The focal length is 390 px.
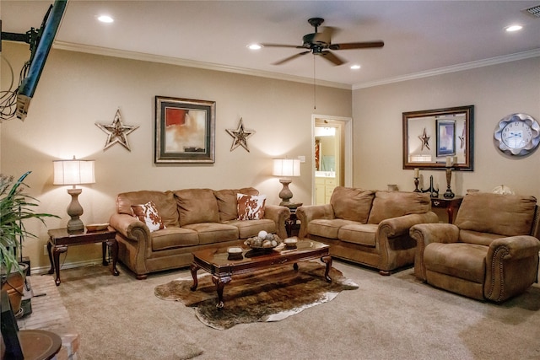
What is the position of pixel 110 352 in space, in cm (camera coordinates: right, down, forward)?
(-107, 116, 258)

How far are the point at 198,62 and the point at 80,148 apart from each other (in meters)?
1.94

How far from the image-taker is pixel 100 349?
2.63 meters

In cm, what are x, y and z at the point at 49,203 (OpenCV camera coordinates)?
(-254, 27, 444)

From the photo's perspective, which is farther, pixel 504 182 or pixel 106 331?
pixel 504 182

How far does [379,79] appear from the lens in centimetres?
659

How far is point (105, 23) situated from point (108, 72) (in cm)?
105

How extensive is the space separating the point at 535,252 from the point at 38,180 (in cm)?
516

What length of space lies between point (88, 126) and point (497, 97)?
535cm

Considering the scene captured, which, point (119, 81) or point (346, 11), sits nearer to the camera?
point (346, 11)

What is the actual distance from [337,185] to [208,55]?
3.75 metres

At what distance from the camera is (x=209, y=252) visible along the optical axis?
374cm

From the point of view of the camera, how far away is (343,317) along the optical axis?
124 inches

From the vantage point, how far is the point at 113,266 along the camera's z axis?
14.1ft

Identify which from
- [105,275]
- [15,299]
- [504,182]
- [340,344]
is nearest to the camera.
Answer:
[15,299]

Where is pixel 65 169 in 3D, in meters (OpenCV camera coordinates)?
(-2.20, -0.12, 4.15)

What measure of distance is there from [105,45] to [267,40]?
1.91 m

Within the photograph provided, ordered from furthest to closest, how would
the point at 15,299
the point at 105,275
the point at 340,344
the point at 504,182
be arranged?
the point at 504,182, the point at 105,275, the point at 340,344, the point at 15,299

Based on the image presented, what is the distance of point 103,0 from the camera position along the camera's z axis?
3252 mm

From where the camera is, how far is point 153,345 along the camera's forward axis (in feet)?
8.81

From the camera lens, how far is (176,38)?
169 inches

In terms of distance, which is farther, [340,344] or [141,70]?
[141,70]

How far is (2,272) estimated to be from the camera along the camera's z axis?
5.75 ft
